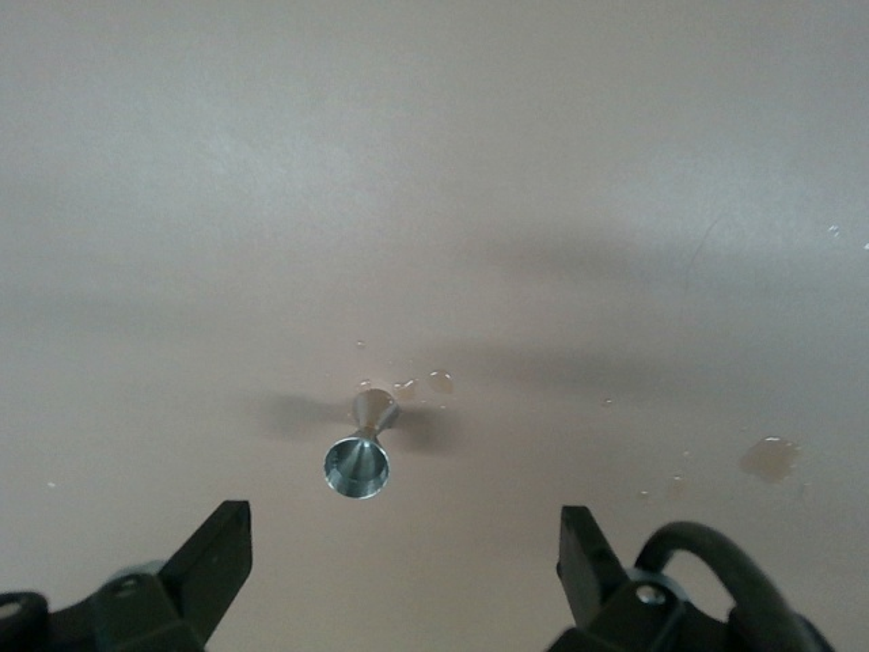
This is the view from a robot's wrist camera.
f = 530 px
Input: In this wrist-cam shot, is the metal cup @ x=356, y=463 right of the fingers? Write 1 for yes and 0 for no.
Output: 0
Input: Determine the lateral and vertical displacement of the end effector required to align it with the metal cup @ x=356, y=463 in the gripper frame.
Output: You'd move 5.2 centimetres to the left and 5.7 centimetres down.
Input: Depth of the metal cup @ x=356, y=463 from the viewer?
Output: Depth: 39.6 centimetres.
